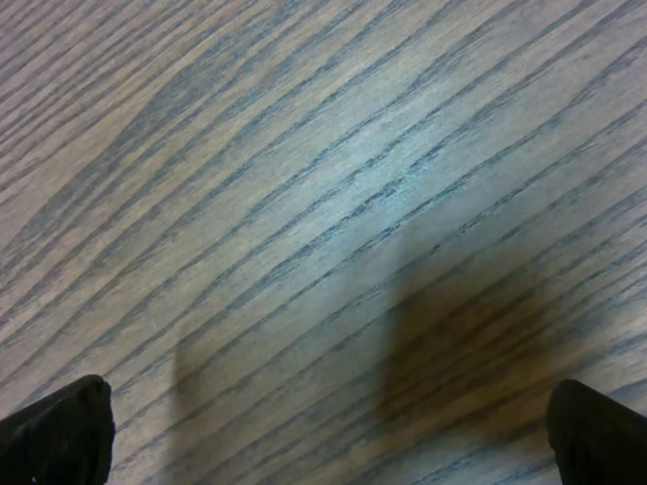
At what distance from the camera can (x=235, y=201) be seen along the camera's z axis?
0.420ft

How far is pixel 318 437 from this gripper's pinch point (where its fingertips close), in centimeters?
3.1

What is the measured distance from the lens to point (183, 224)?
0.431 feet

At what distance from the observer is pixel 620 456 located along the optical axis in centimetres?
7.2

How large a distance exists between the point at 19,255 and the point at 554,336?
16.1 centimetres

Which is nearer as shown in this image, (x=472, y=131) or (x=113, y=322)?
(x=472, y=131)

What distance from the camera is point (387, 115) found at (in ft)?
0.392

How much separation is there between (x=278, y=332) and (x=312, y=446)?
0.106ft

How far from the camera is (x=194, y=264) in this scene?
0.130 meters

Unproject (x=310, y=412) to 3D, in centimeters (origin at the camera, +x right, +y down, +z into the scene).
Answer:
(-0.3, 4.7, 12.0)

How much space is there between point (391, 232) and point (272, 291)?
37 mm

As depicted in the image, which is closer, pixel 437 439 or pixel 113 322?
pixel 437 439

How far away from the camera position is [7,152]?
0.146m

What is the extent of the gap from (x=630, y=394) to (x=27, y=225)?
0.590 ft

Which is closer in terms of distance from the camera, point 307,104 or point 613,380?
point 613,380

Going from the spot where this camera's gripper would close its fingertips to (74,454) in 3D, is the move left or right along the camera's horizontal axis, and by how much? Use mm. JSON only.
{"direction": "left", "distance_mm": 48}

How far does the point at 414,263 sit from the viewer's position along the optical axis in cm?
11.6

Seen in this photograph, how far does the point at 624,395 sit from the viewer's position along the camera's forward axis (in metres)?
0.103

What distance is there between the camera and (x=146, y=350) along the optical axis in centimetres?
13.2

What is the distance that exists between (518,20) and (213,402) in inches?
5.29

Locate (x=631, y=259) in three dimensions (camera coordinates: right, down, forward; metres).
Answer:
(0.076, 0.004, 0.104)

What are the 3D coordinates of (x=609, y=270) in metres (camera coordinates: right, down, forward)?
(0.071, 0.007, 0.105)

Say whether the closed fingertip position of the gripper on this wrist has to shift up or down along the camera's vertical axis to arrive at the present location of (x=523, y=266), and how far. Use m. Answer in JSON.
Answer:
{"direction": "up", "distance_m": 0.028}

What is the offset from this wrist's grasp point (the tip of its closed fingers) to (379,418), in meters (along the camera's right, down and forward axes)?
(0.012, 0.012, 0.021)

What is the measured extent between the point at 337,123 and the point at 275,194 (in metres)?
0.027
